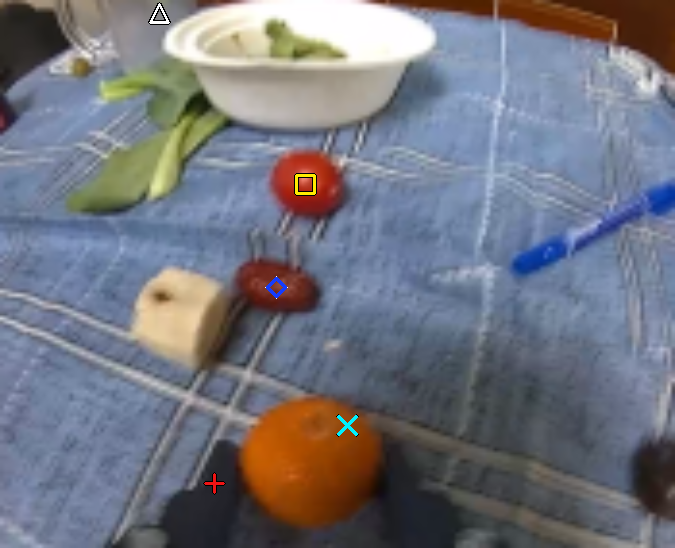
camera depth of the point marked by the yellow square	182 millimeters
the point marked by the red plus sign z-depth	90 millimeters
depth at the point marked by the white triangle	290 millimeters
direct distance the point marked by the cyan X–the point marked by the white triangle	337 millimeters
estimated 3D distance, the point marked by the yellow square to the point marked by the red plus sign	125 millimeters
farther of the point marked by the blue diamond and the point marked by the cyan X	the point marked by the blue diamond
